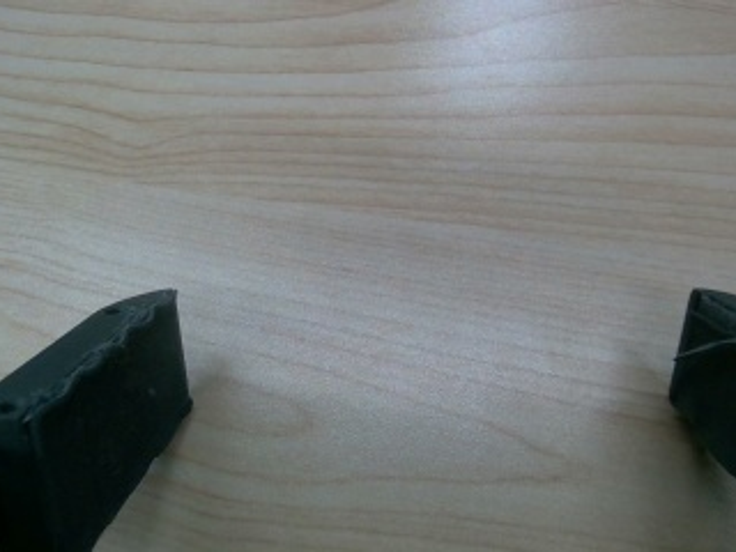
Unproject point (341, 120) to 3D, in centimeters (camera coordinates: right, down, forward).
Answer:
(-0.7, -4.0, 13.0)

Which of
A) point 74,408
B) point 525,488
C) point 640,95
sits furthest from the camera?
point 640,95

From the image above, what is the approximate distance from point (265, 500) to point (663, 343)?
84mm

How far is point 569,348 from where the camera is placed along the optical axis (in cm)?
10.1

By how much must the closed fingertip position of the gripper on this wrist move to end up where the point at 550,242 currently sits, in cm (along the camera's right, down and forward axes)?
(2.9, -1.4, 0.0)

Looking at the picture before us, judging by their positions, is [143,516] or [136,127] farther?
[136,127]

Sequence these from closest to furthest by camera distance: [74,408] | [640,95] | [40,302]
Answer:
[74,408] < [40,302] < [640,95]

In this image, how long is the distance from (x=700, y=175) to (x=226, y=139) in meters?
0.119

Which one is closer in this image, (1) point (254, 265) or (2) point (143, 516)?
(2) point (143, 516)

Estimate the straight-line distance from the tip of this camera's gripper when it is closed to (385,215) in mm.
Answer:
23

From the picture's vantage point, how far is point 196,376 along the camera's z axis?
102 millimetres

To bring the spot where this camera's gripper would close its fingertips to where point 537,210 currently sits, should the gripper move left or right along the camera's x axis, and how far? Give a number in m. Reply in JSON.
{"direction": "right", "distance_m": 0.027}

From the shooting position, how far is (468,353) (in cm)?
10.2

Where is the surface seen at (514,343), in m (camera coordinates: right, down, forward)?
(0.030, 0.014, 0.102)

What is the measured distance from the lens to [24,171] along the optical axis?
4.96 inches

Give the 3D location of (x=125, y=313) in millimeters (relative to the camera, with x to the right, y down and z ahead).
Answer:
(-36, 6, 75)

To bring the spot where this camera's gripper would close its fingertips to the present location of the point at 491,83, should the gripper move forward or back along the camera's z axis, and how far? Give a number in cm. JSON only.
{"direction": "forward", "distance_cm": 2.3}

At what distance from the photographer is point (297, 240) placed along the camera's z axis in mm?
115

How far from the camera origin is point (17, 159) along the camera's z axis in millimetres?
128

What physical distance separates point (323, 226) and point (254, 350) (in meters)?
0.032

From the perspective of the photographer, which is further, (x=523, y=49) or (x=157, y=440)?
(x=523, y=49)

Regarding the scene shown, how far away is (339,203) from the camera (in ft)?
0.390

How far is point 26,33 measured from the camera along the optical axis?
14.9 cm

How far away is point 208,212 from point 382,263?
0.043 m

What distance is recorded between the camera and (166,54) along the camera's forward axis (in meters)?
0.144

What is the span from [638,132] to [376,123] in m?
0.068

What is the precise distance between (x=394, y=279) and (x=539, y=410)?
4.0 cm
